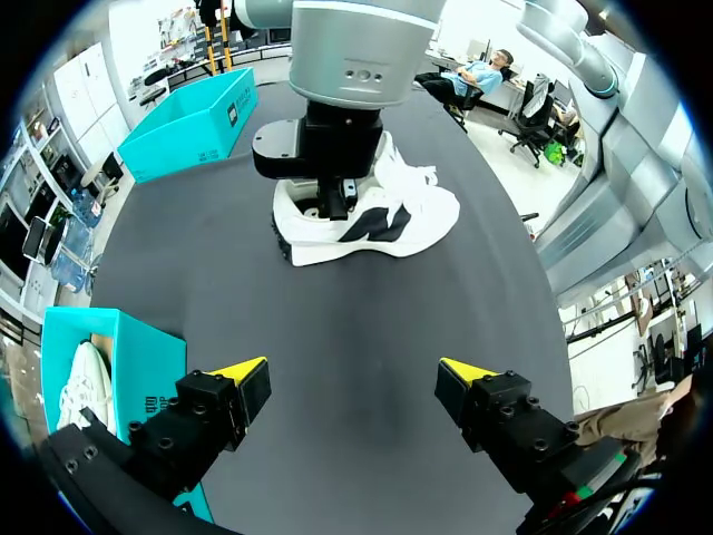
What distance separates the shoe located at (384, 217) from the camera, in meters? Just the number.
0.297
Of the point at (435, 134) and the point at (475, 313), which sits deeper in the scene?
point at (435, 134)
Estimate the camera's range to the point at (353, 182). (in meters) Just the number.
0.221
Tell me the depth offset from the point at (439, 161) to the point at (526, 155). (in meters) Just the number.
1.644
Is the point at (438, 328) farther from the camera than the point at (500, 198), or is it the other way around?
point at (500, 198)
